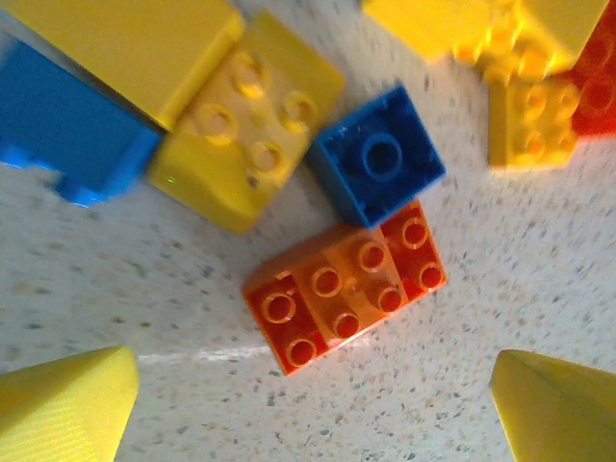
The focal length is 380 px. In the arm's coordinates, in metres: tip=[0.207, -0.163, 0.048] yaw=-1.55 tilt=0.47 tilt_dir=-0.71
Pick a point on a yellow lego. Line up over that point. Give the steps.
Yellow lego: at (243, 135)
Spot straight below the gripper: (291, 335)
Gap right in the picture ≈ -0.014 m
Gap up in the picture ≈ 0.058 m
Picture right, in the arm's axes = (cos(yaw), sin(yaw)) = (cos(-1.55), sin(-1.55)) = (0.021, -1.000)
Picture up, in the arm's axes = (-sin(yaw), cos(yaw)) = (1.000, 0.021)
Move = gap right * picture right + gap up * picture up = -0.014 * (0.021, -1.000) + 0.058 * (1.000, 0.021) = (0.058, 0.015) m
New position = tip + move = (0.207, -0.163) + (0.058, 0.015) = (0.265, -0.148) m
Length of the move = sqrt(0.058^2 + 0.015^2) = 0.060 m
Lined up before the move (within 0.02 m)? 0.060 >= 0.02, so no
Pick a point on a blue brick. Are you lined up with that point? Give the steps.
Blue brick: at (375, 159)
Spot straight below the gripper: (291, 335)
Gap right in the picture ≈ 0.027 m
Gap up in the picture ≈ 0.052 m
Picture right, in the arm's axes = (cos(yaw), sin(yaw)) = (cos(-1.55), sin(-1.55)) = (0.021, -1.000)
Picture up, in the arm's axes = (-sin(yaw), cos(yaw)) = (1.000, 0.021)
Move = gap right * picture right + gap up * picture up = 0.027 * (0.021, -1.000) + 0.052 * (1.000, 0.021) = (0.053, -0.026) m
New position = tip + move = (0.207, -0.163) + (0.053, -0.026) = (0.260, -0.189) m
Length of the move = sqrt(0.053^2 + (-0.026)^2) = 0.059 m
Lined up (within 0.02 m)? 0.059 >= 0.02, so no
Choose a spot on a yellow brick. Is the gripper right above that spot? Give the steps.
Yellow brick: at (531, 134)
Spot straight below the gripper: (291, 335)
Gap right in the picture ≈ 0.094 m
Gap up in the picture ≈ 0.063 m
Picture right, in the arm's axes = (cos(yaw), sin(yaw)) = (cos(-1.55), sin(-1.55)) = (0.021, -1.000)
Picture up, in the arm's axes = (-sin(yaw), cos(yaw)) = (1.000, 0.021)
Move = gap right * picture right + gap up * picture up = 0.094 * (0.021, -1.000) + 0.063 * (1.000, 0.021) = (0.065, -0.093) m
New position = tip + move = (0.207, -0.163) + (0.065, -0.093) = (0.272, -0.256) m
Length of the move = sqrt(0.065^2 + (-0.093)^2) = 0.113 m
Lined up (within 0.02 m)? 0.113 >= 0.02, so no
